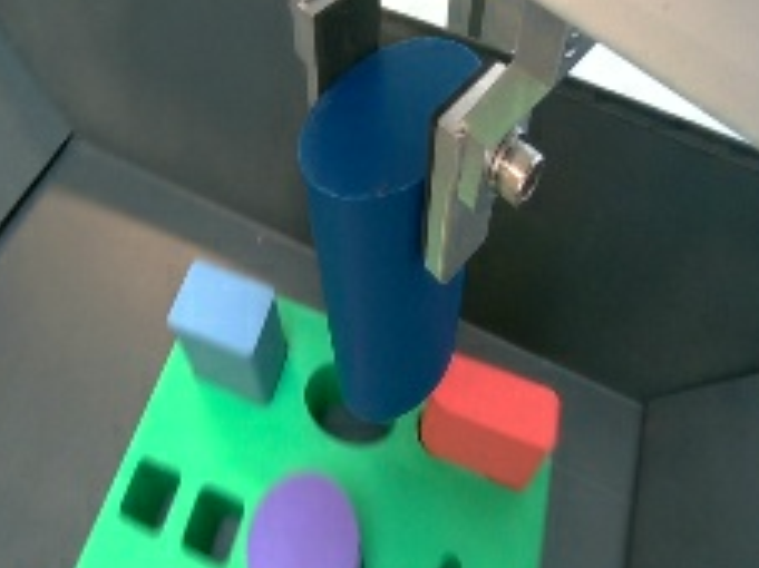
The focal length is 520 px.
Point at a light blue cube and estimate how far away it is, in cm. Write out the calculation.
Pixel: (229, 325)
Edge pixels: (176, 306), (286, 354)
Apparent size = sqrt((286 - 176)^2 + (354 - 306)^2) = 120 px
Physical size ≈ 6.6 cm
Depth = focal length * physical size / apparent size = 520 * 6.6 / 120 = 28.6 cm
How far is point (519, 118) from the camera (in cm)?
10.7
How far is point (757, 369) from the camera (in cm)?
31.5
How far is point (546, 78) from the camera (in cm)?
10.5
